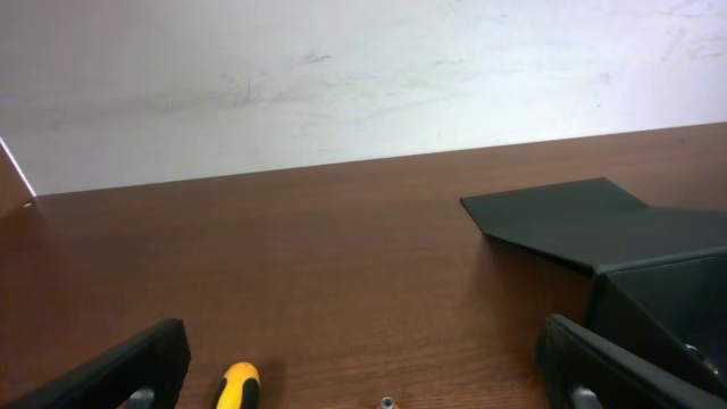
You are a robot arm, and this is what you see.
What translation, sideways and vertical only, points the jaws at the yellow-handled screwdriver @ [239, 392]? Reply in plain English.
Jog 0.081 m to the left and 0.141 m down.
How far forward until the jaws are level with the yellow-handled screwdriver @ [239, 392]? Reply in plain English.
About 0.089 m along the axis.
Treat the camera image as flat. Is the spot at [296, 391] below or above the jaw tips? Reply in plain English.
The spot at [296, 391] appears below the jaw tips in the camera image.
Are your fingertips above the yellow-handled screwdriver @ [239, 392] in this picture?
Yes.
